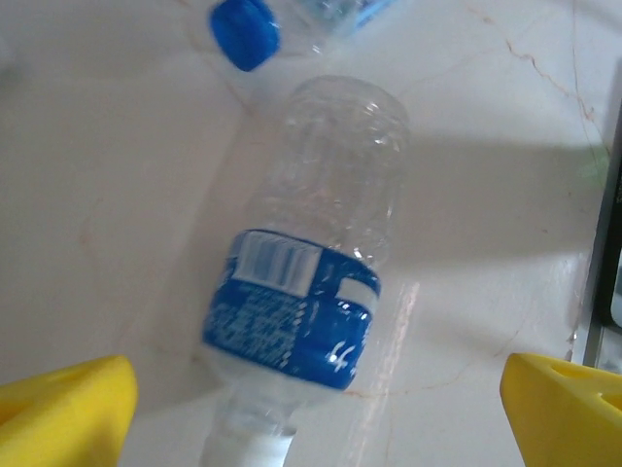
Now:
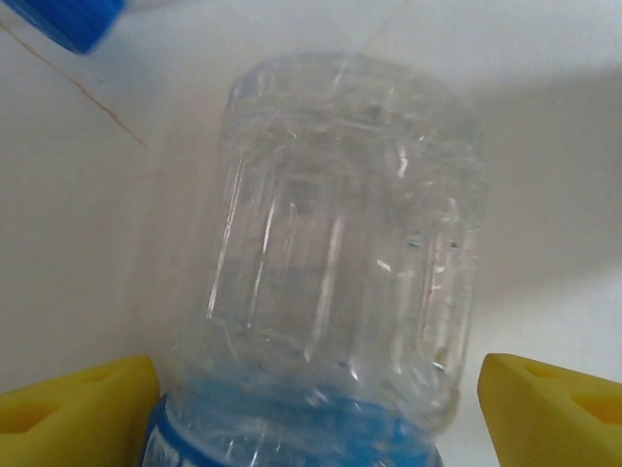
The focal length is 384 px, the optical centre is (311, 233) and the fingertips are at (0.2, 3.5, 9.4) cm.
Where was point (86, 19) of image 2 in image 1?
[250, 53]
